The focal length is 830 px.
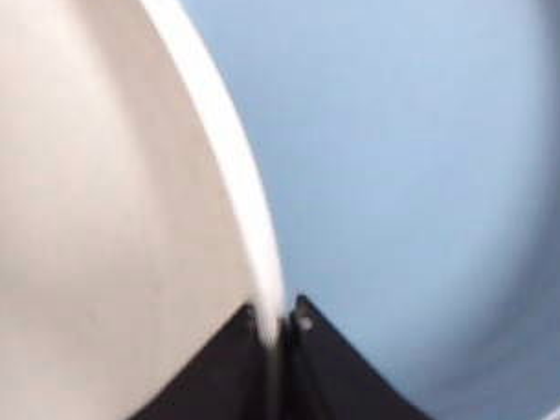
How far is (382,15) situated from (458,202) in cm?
6.0

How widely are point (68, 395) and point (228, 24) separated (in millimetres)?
143

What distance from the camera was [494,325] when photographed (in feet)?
0.74

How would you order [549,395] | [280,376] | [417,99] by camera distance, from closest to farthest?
[280,376]
[549,395]
[417,99]

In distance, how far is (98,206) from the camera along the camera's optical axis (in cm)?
15.9

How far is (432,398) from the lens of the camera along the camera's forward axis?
235 mm

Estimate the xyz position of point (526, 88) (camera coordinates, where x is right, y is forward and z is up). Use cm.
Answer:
(6.7, 22.5, 3.3)

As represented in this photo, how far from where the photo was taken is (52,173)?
16.3 centimetres

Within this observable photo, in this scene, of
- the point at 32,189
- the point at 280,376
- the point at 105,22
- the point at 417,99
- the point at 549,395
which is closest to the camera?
the point at 280,376

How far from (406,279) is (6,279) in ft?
0.39

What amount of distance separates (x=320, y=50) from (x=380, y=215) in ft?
0.18

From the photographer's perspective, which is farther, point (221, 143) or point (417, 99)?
point (417, 99)

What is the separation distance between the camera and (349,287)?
0.26m

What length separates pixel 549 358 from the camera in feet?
0.69

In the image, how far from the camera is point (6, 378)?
0.600 ft

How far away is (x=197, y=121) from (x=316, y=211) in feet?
0.43

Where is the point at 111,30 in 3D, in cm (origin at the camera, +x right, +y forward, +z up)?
(-3.0, 14.6, 3.2)

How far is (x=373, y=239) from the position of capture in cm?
25.5

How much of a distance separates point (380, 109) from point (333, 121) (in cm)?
1.7

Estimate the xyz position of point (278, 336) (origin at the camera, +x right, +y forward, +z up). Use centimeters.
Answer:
(0.0, 11.9, -1.8)

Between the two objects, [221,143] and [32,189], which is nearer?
[221,143]

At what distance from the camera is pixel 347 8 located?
0.25m
